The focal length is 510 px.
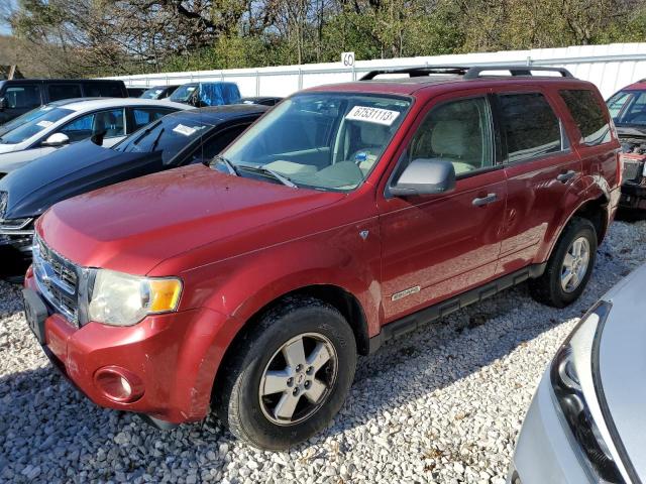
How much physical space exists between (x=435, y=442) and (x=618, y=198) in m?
3.09

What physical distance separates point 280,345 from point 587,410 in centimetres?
132

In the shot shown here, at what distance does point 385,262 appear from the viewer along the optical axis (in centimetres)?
279

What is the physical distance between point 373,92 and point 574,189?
180 centimetres

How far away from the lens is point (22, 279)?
13.9 feet

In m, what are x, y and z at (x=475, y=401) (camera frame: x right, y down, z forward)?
(0.92, 0.96, 3.07)

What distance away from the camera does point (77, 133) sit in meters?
6.55

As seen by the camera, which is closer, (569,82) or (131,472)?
(131,472)

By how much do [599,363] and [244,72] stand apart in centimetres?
2326

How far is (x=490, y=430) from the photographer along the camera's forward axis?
111 inches

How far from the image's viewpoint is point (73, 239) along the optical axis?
7.96 ft

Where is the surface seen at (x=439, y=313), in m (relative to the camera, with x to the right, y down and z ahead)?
(0.74, 0.45, 3.23)

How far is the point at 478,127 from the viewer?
336 centimetres

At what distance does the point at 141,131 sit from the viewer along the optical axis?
5.65m

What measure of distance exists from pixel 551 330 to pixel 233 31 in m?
30.6

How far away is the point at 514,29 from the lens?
16500mm

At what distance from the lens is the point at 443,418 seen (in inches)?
114

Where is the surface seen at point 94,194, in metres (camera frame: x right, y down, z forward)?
(-1.36, -0.29, 3.04)

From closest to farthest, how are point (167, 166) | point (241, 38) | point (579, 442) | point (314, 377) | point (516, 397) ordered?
point (579, 442) → point (314, 377) → point (516, 397) → point (167, 166) → point (241, 38)

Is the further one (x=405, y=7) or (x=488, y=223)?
(x=405, y=7)

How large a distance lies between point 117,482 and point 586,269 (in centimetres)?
391

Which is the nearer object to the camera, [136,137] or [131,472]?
[131,472]

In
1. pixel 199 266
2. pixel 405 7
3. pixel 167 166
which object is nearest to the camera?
pixel 199 266
